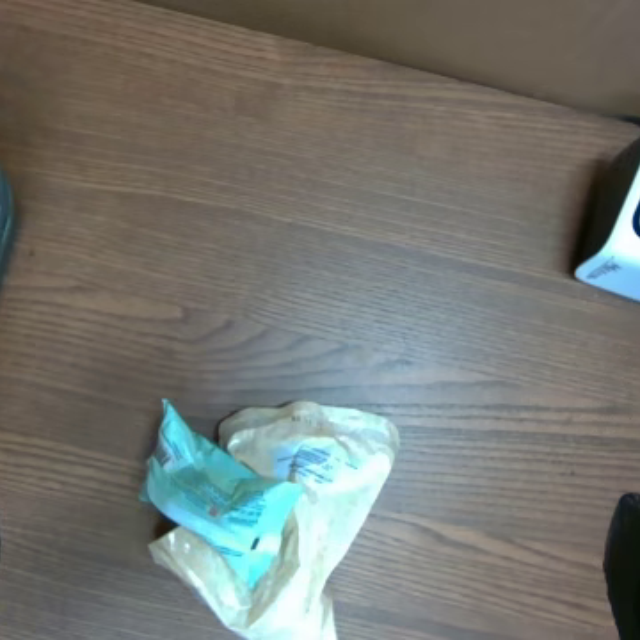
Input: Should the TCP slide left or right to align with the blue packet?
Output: Easy: left.
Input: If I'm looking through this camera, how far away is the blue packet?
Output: It's roughly 37.1 cm from the lens.
